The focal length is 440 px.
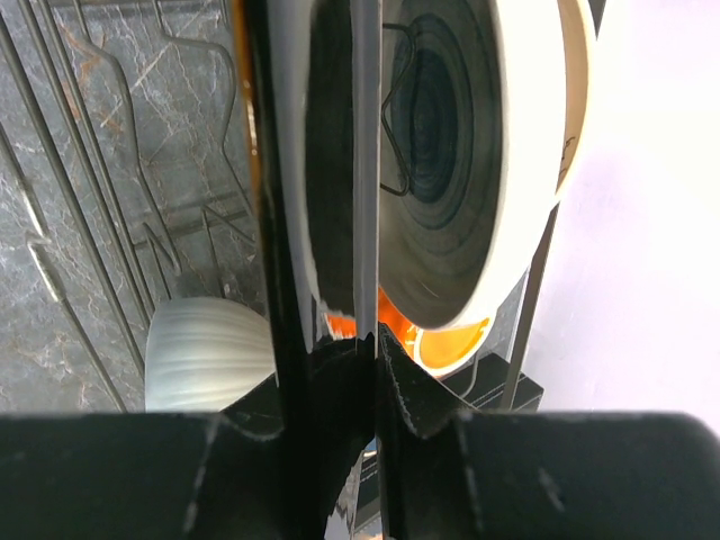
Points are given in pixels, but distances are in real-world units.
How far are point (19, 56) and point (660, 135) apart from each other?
466 mm

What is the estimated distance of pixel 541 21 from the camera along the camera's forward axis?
0.378ft

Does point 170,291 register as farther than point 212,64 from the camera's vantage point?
Yes

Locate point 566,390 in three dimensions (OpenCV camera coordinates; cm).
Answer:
(27.3, 15.7, 57.4)

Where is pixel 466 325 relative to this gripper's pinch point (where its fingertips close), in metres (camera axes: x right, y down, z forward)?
(0.044, 0.001, 0.024)

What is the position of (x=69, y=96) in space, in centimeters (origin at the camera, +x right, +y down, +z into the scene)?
(-13.4, -8.1, 20.1)

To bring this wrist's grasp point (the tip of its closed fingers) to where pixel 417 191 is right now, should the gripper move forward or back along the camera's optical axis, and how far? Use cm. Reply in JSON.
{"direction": "forward", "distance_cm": 7.1}

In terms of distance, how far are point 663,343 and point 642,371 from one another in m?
0.045

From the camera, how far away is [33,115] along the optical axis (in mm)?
197

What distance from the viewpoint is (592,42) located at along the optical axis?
0.557ft

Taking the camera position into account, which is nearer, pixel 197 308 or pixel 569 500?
pixel 569 500

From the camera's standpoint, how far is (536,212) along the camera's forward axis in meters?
0.133

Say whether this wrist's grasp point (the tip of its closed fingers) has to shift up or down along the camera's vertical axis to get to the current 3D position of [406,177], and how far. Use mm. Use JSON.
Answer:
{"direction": "up", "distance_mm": 69}

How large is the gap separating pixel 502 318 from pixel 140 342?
40.9 centimetres

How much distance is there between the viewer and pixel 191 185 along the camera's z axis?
0.823 feet

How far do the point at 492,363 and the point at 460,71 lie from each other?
17.45 inches

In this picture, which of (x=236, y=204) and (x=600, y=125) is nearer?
(x=236, y=204)

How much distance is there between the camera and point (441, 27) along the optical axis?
169mm

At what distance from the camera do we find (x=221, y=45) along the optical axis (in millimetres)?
228

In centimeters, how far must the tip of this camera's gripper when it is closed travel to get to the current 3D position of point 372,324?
4.0

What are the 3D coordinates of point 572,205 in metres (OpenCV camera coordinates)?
(0.236, -0.073, 0.483)

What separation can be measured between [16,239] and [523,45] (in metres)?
0.239

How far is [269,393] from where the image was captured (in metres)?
0.087

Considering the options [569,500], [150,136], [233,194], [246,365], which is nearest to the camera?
[569,500]

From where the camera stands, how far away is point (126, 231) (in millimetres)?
242

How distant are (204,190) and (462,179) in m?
0.155

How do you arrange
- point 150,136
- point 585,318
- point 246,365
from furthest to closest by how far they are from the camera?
1. point 585,318
2. point 150,136
3. point 246,365
